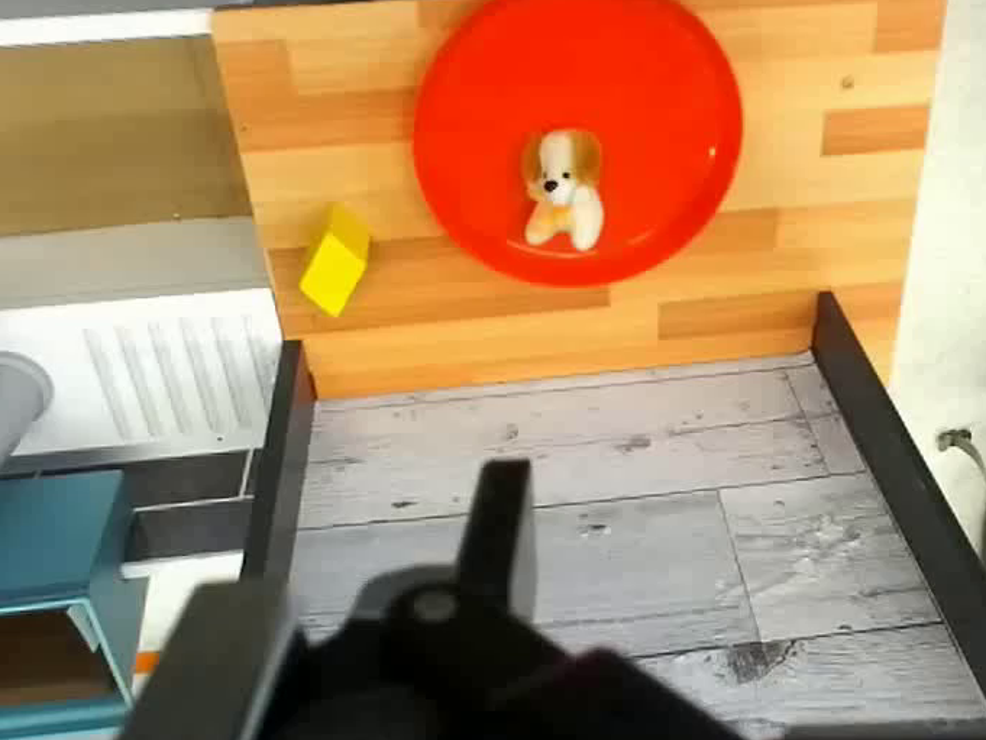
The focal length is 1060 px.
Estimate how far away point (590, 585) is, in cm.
54.1
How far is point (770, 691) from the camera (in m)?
0.486
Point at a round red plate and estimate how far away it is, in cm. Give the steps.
Location: (578, 54)
Edges: (414, 129), (742, 129)
Apparent size = 742 - 414 = 328 px
True size ≈ 18.1 cm
Distance = focal length × true size / apparent size = 1060 × 18.1 / 328 = 58.5 cm
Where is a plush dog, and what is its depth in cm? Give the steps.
Location: (565, 155)
Edges: (560, 130), (564, 230)
Apparent size = √((564 - 560)² + (230 - 130)²) = 100 px
True size ≈ 5.3 cm
Distance = focal length × true size / apparent size = 1060 × 5.3 / 100 = 56.2 cm
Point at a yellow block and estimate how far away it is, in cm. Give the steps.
Location: (339, 254)
Edges: (317, 305), (358, 217)
Apparent size = √((358 - 317)² + (305 - 217)²) = 97 px
True size ≈ 5.6 cm
Distance = focal length × true size / apparent size = 1060 × 5.6 / 97 = 61.2 cm
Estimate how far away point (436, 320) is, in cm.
65.6
